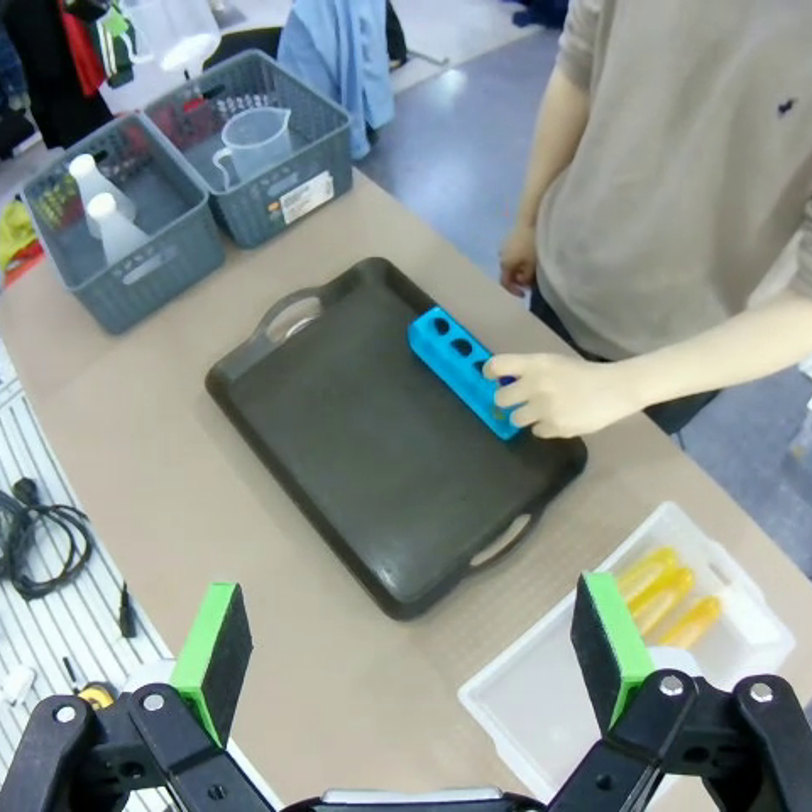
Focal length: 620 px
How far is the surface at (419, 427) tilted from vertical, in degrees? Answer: 90
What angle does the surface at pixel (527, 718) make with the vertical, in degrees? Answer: 88
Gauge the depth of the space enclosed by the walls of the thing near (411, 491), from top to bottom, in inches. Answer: 0.9
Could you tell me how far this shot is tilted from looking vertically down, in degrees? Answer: 26
